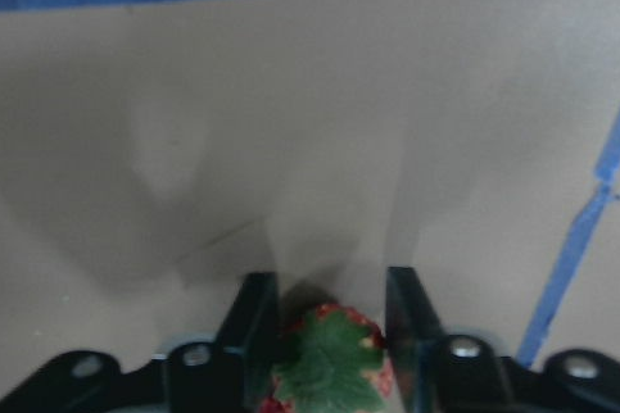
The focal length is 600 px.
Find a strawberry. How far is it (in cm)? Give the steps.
Pixel: (333, 375)
Edges: (283, 355), (392, 386)
Apparent size = sqrt((392 - 283)^2 + (386 - 355)^2) = 113 px
Actual size: about 2.7 cm
Distance = focal length * actual size / apparent size = 600 * 2.7 / 113 = 14.3 cm
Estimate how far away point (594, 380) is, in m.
0.101
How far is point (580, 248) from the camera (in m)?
0.183
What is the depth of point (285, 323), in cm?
16.0
